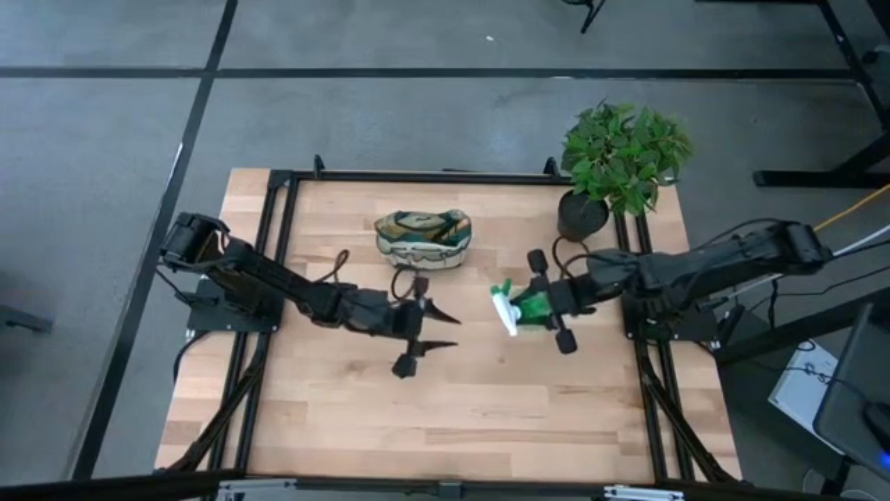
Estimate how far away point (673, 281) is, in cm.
72.8
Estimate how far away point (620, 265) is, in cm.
68.7
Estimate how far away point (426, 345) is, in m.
0.809
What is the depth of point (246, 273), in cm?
69.4
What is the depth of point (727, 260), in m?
0.710
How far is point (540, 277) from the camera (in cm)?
78.3
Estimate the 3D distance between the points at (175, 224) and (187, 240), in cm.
3.4
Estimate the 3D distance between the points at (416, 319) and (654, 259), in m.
0.416
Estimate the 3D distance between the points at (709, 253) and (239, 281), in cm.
84.6
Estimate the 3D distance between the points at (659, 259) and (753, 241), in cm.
13.9
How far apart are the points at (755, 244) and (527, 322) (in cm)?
38.2
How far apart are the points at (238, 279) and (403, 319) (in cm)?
34.5
